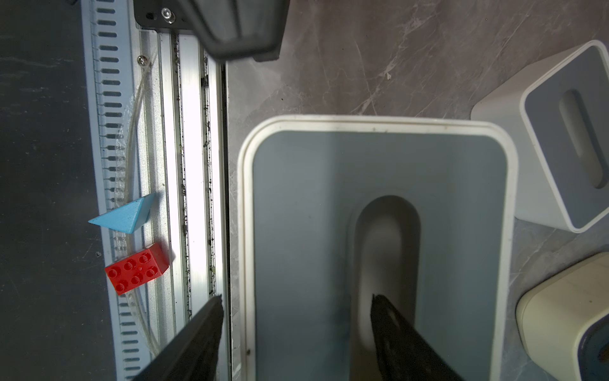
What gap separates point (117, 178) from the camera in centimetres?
24.0

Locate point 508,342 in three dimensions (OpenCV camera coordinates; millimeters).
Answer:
(327, 225, 330)

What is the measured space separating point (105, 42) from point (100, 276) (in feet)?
0.794

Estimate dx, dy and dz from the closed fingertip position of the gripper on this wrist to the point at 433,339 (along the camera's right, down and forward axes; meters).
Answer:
(0.063, 0.016, 0.005)

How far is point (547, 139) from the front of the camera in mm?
236

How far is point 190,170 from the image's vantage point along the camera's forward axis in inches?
9.96

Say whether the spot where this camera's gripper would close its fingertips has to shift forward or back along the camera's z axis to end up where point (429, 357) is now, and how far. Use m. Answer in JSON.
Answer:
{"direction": "back", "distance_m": 0.034}

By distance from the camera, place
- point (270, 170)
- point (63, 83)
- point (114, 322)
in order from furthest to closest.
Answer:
point (114, 322) → point (63, 83) → point (270, 170)

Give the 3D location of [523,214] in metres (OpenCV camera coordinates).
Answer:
(0.312, 0.037, 0.294)

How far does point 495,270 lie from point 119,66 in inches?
13.79

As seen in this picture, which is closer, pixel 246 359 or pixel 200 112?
pixel 246 359

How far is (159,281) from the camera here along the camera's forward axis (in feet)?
0.851

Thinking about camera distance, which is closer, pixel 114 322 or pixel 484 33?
pixel 114 322

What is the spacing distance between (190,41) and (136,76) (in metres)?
0.069

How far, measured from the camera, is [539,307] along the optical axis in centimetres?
29.7

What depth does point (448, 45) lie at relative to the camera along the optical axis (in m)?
0.275

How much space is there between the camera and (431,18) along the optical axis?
0.269m

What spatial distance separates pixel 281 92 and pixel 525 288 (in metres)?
0.449

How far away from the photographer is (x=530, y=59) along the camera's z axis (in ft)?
0.955

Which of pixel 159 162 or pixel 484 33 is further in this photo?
pixel 484 33

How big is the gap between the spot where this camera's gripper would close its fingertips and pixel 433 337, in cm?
6.5

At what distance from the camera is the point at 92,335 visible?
0.254 meters

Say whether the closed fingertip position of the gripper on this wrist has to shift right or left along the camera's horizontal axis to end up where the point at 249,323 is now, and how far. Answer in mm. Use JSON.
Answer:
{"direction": "left", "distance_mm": 21}

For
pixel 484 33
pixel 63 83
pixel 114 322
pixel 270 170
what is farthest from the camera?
pixel 484 33

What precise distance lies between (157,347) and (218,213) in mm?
175

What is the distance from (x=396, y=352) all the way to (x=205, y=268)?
0.248 meters

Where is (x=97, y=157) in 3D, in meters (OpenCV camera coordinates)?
(-0.221, -0.030, 0.235)
